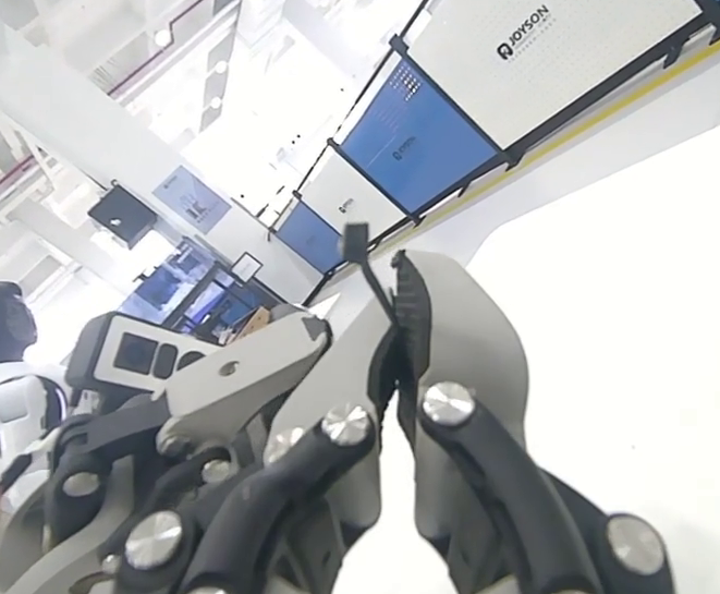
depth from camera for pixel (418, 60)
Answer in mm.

2920 mm

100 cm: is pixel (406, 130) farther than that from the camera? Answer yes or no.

yes

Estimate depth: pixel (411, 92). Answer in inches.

123.9 in

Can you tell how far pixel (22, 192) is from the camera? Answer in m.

6.897 m

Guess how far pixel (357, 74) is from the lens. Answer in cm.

683.5 cm

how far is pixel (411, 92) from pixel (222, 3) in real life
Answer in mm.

4983 mm

